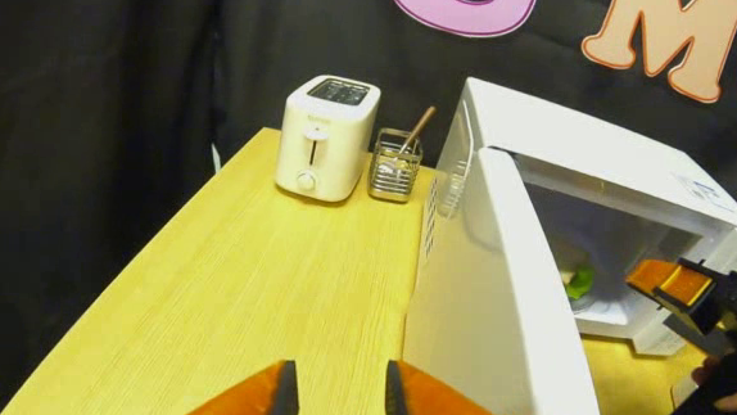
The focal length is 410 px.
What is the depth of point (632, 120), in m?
0.641
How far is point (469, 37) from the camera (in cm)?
67.6
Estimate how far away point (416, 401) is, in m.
0.114
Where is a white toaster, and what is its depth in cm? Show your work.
Position in the image: (333, 100)
Edge pixels: (281, 127), (368, 147)
Size in pixels = sqrt((368 - 281)^2 + (147 - 127)^2) = 89 px
Physical size ≈ 12.9 cm
Depth = focal length * physical size / size in pixels = 410 * 12.9 / 89 = 59.4 cm
